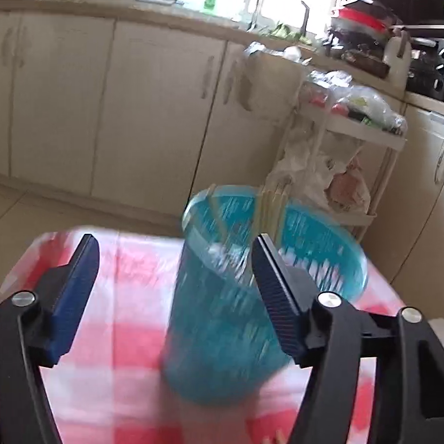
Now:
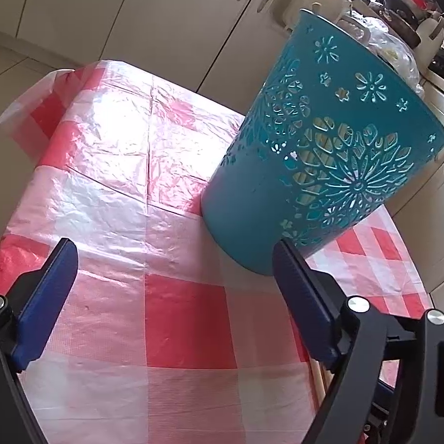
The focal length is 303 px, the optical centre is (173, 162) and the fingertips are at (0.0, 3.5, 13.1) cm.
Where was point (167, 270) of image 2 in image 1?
[131, 422]
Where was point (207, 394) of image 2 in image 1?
out of view
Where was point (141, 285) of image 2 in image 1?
[109, 437]
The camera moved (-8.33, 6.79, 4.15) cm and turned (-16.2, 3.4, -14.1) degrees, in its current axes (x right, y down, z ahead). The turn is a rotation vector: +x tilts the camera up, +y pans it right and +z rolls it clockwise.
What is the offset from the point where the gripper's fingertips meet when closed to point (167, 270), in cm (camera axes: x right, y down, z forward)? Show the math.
Same point in image 1: (131, 422)
Lens distortion: too large to triangulate
Estimated depth ≈ 17.3 cm
Right of the camera ≈ -0.3 cm
Down from the camera ≈ 6.5 cm
Offset = (right, down, depth) - fingertips = (-0.3, 6.5, 17.3) - (0.0, 3.5, 13.1) = (-0.3, 3.0, 4.2) cm
Would closing now pinch that exact spot? no
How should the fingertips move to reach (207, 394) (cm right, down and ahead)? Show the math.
Same point in image 1: out of view, so can't triangulate
Estimated depth ≈ 12.1 cm
Right of the camera ≈ 1.7 cm
Down from the camera ≈ 11.9 cm
Offset = (right, down, depth) - fingertips = (1.7, 11.9, 12.1) - (0.0, 3.5, 13.1) = (1.7, 8.4, -1.0) cm
Would closing now pinch that exact spot? no
